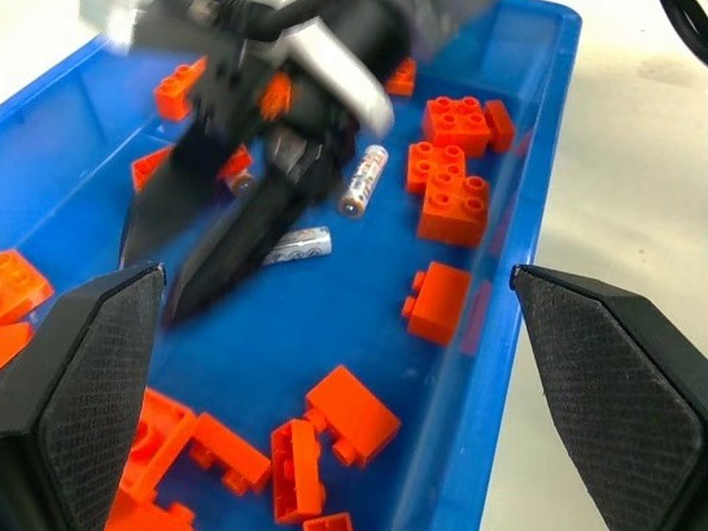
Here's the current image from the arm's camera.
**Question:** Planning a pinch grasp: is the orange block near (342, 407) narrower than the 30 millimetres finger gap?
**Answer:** Yes

